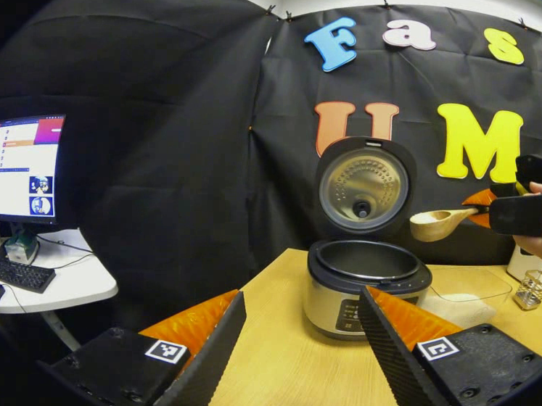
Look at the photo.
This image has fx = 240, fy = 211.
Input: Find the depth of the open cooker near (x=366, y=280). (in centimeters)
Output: 29.0 centimetres
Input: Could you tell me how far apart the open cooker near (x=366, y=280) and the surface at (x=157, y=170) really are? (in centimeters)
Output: 75.2 centimetres
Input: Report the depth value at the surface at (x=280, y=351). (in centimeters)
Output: 29.0 centimetres
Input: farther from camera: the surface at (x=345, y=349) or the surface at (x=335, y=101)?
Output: the surface at (x=335, y=101)
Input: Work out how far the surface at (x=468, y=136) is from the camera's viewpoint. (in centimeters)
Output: 50.6 centimetres
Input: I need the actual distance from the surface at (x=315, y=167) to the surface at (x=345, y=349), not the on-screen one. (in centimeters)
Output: 67.6 centimetres
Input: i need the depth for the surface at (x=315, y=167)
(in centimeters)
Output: 81.4 centimetres
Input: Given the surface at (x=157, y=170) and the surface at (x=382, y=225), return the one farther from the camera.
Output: the surface at (x=157, y=170)
